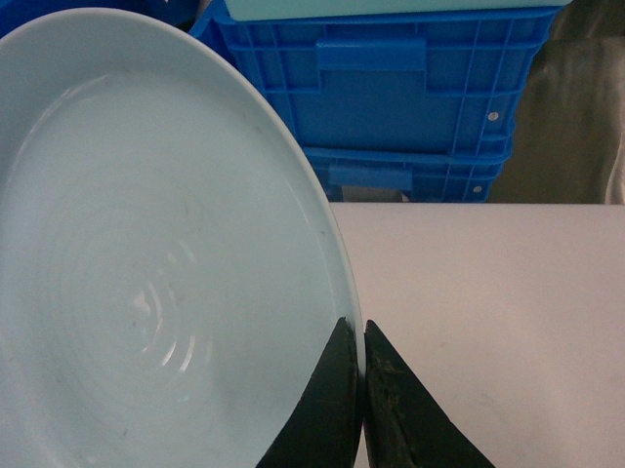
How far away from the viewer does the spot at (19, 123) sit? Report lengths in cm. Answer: 13.3
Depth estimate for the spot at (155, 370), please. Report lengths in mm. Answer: 129
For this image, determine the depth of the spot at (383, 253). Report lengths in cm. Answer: 44.6
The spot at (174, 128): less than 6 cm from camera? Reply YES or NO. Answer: NO.
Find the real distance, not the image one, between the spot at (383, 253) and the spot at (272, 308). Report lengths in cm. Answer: 34.6
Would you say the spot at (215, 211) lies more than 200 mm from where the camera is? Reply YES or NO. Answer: NO.
